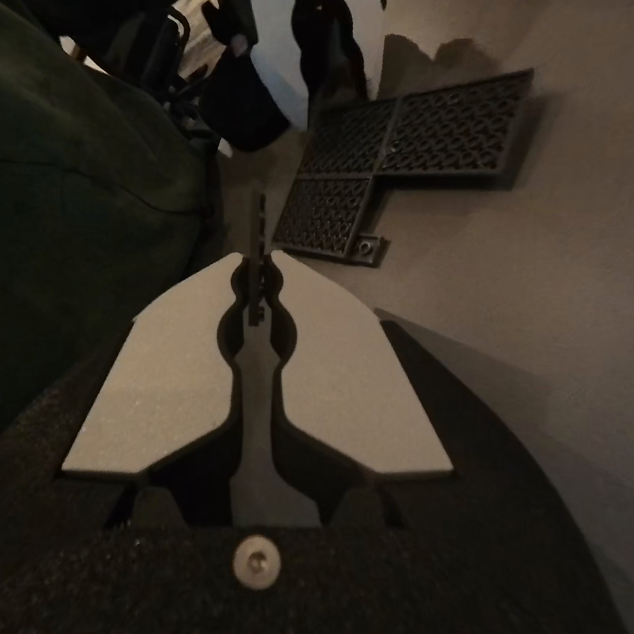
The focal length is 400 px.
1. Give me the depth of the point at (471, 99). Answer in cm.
19.8 centimeters
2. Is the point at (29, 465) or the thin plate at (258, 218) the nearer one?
the point at (29, 465)
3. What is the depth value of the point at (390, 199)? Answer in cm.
22.4 centimeters
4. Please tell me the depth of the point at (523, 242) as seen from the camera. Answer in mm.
177 millimeters
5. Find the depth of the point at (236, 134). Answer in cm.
32.6 centimeters
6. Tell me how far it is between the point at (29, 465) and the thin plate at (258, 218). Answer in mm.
96 millimeters
